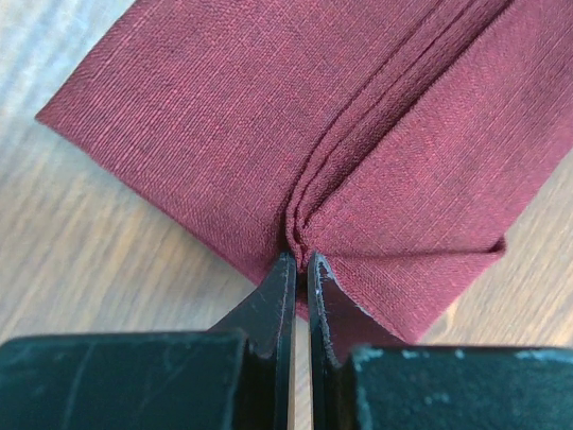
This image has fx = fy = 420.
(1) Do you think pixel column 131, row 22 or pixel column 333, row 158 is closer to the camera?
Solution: pixel column 131, row 22
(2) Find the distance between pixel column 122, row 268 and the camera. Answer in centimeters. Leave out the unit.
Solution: 15.6
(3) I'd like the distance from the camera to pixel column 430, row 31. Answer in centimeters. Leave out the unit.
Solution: 15.9
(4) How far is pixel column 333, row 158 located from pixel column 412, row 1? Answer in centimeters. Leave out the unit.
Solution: 6.7
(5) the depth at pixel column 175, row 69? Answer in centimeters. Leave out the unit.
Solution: 14.3
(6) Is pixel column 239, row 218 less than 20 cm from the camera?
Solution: Yes.
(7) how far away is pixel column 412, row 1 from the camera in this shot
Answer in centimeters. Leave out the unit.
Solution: 15.6
